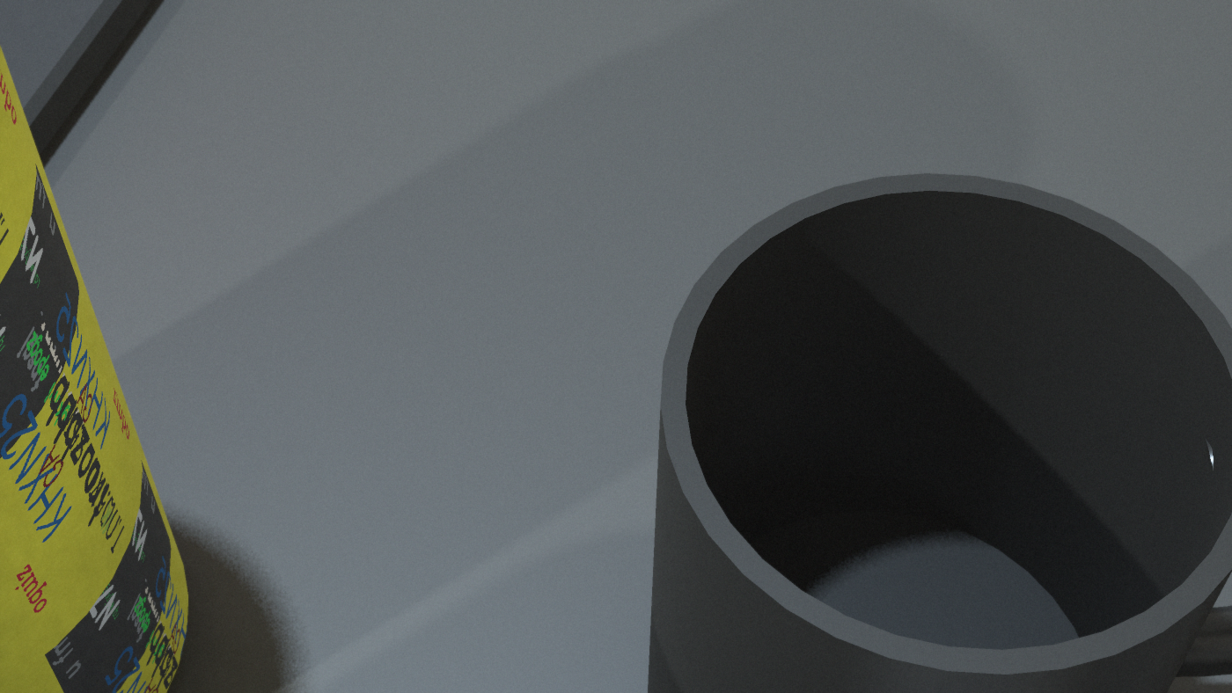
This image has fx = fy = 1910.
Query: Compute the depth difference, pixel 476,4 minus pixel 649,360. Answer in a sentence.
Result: Compared with pixel 649,360, pixel 476,4 is farther from the lens by 5.3 centimeters.
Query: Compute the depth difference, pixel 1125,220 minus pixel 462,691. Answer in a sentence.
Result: Compared with pixel 462,691, pixel 1125,220 is farther from the lens by 5.8 centimeters.
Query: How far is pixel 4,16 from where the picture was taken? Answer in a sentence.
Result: Pixel 4,16 sits 36.8 centimeters from the camera.
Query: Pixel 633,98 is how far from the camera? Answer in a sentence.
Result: From the viewpoint of this photo, pixel 633,98 is 37.3 centimeters away.
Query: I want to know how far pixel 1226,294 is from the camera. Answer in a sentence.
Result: The depth of pixel 1226,294 is 34.5 centimeters.
